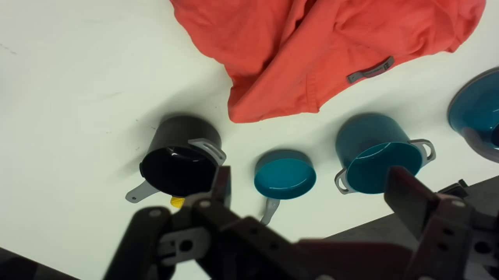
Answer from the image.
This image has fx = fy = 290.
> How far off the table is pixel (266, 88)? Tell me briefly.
It's 5.2 centimetres up.
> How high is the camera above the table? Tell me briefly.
The camera is at 38.2 centimetres.
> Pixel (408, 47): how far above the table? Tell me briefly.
It's 4.9 centimetres up.
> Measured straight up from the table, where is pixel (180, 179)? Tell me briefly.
Its height is 6.6 centimetres.
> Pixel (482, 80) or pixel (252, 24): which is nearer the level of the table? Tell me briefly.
It's pixel (482, 80).
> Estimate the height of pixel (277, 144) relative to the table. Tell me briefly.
Its height is 0.0 centimetres.
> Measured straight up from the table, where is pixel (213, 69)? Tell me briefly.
Its height is 0.0 centimetres.
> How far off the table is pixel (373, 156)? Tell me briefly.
It's 3.1 centimetres up.
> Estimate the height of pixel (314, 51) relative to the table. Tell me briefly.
Its height is 4.0 centimetres.
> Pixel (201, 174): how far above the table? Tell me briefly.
Its height is 6.6 centimetres.
